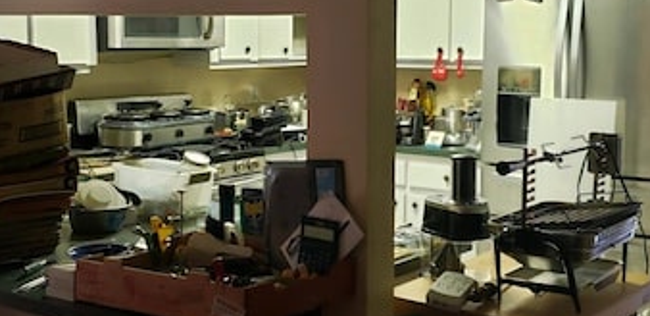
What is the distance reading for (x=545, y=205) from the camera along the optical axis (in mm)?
2624

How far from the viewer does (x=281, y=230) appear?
2.18 metres

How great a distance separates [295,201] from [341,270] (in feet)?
0.65

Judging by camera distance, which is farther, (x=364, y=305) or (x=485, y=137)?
(x=485, y=137)

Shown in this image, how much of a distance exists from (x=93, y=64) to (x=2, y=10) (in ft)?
5.04

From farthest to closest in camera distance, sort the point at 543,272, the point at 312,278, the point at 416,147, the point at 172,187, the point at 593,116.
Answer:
the point at 416,147 > the point at 593,116 > the point at 172,187 > the point at 543,272 > the point at 312,278

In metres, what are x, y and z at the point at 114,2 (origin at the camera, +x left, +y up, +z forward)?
(0.54, 0.40, 2.45)

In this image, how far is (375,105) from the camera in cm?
205

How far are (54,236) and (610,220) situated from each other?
57.3 inches

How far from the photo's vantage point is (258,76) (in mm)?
5822

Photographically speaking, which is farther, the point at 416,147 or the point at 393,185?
the point at 416,147

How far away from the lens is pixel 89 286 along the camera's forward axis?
2066mm

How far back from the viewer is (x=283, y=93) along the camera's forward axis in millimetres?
5996

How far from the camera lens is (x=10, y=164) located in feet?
7.84

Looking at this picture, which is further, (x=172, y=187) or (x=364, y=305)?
(x=172, y=187)

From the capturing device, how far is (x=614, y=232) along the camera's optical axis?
2.38 meters

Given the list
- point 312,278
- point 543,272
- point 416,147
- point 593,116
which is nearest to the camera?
point 312,278

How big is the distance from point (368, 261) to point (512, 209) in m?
2.56

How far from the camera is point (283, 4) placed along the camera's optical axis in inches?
83.6

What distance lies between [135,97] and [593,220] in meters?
3.11

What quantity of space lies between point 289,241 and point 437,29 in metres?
3.35

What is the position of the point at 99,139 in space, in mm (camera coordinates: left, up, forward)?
(1105, 90, 4659)

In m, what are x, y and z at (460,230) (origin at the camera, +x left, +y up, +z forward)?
(-0.35, -0.18, 2.42)
